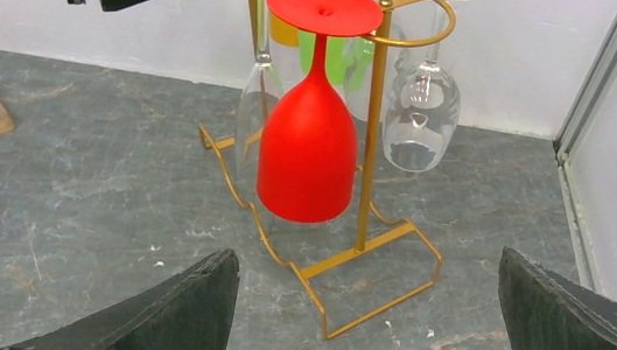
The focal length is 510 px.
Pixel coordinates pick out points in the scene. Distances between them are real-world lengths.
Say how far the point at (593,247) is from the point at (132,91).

72 cm

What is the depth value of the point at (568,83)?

74 cm

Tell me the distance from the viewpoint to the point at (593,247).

63 cm

